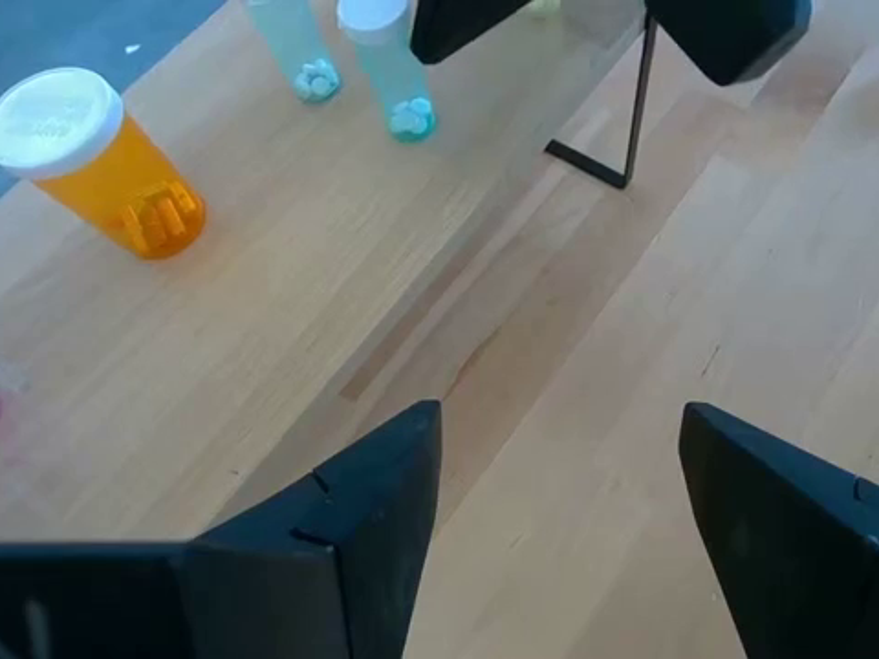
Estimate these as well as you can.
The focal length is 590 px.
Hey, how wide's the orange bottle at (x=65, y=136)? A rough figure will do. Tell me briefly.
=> It measures about 41 mm.
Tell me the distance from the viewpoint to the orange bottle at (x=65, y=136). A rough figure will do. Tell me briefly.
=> It's about 204 mm away.
